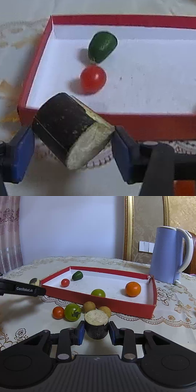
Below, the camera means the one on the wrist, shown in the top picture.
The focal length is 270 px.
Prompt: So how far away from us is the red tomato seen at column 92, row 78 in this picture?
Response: 26.0 cm

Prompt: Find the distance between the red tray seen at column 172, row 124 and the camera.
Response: 21.0 cm

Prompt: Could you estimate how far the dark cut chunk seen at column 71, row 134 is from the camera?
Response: 13.5 cm

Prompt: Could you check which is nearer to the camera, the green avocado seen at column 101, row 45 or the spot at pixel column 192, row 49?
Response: The green avocado seen at column 101, row 45

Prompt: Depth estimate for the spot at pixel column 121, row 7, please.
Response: 47.2 cm

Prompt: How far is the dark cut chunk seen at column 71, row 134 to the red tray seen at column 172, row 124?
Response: 10.4 cm

